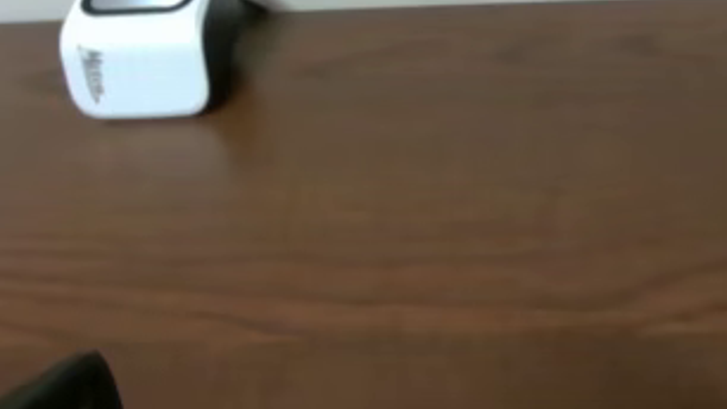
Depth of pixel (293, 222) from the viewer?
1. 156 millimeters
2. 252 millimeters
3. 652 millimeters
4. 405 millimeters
4. 405 millimeters

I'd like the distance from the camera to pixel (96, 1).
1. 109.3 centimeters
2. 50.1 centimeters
2. 50.1 centimeters

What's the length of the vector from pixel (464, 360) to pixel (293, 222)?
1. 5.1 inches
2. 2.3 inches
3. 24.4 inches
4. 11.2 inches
1. 5.1 inches

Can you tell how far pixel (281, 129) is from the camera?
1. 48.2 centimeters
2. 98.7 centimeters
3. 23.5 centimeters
1. 48.2 centimeters

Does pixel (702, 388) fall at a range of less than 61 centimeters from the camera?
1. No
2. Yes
2. Yes

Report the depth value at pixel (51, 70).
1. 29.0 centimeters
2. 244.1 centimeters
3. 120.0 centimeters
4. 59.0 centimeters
4. 59.0 centimeters

